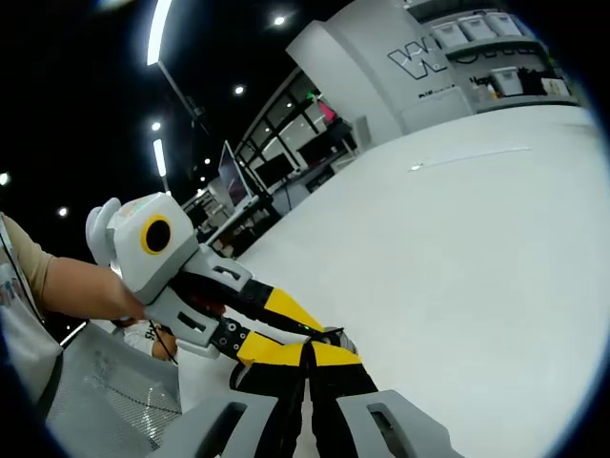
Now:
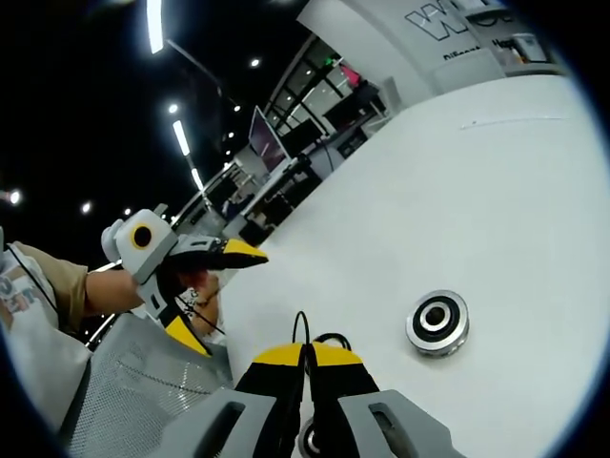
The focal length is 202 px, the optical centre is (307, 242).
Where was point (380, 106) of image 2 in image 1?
[352, 144]
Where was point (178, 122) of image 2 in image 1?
[159, 141]
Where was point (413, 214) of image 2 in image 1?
[338, 256]
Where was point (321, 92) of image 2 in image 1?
[299, 126]
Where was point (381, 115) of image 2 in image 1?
[352, 153]
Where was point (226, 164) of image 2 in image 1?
[199, 191]
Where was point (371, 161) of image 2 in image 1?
[323, 202]
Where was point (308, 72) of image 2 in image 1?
[288, 104]
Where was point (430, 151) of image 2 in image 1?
[374, 194]
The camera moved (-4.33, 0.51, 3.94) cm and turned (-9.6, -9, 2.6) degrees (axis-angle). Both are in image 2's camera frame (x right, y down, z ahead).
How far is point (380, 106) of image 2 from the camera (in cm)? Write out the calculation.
In image 1: (352, 144)
Lens distortion: too large to triangulate
Depth ~ 189.4 cm
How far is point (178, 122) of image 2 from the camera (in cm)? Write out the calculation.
In image 1: (159, 141)
Lens distortion: too large to triangulate
Depth ~ 194.2 cm
